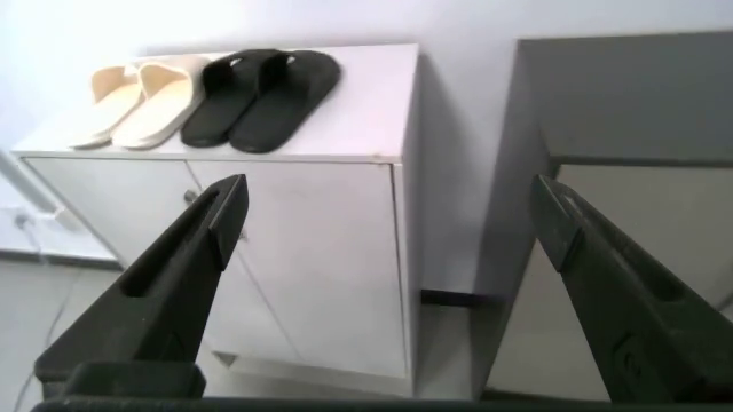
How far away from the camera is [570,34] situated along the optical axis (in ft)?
1.73

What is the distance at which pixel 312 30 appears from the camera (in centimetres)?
55.5

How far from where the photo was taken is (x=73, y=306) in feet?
3.46

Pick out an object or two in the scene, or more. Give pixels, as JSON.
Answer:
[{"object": "black slippers", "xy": [259, 80]}, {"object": "cabinet", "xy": [321, 263]}]

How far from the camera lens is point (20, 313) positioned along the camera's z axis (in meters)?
1.06

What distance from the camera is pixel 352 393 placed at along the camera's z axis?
87.9cm

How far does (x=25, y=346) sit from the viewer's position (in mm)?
1004

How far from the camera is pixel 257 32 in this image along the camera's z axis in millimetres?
562
